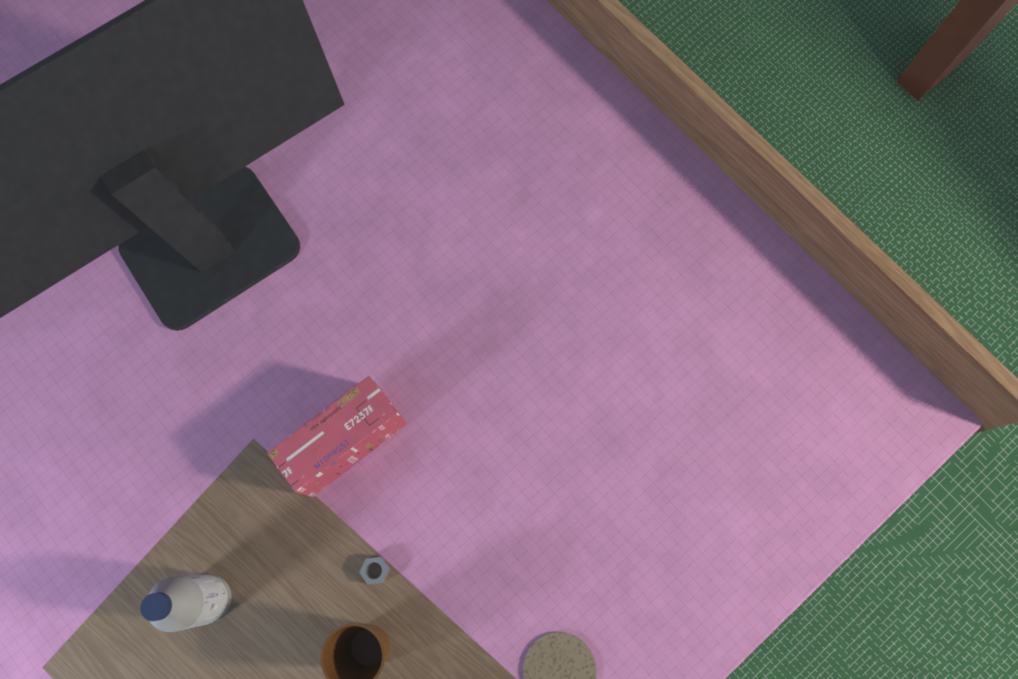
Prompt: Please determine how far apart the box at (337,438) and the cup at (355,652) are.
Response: 274 millimetres

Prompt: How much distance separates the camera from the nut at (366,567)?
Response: 1086 millimetres

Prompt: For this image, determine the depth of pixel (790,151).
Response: 2207 millimetres

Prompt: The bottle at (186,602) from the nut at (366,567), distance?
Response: 218 millimetres

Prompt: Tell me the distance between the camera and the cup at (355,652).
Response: 1074 millimetres

